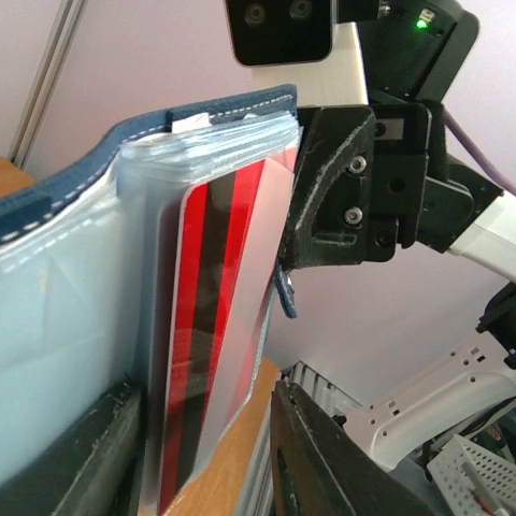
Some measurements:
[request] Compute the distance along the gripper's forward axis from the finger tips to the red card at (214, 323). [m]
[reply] approx. 0.005 m
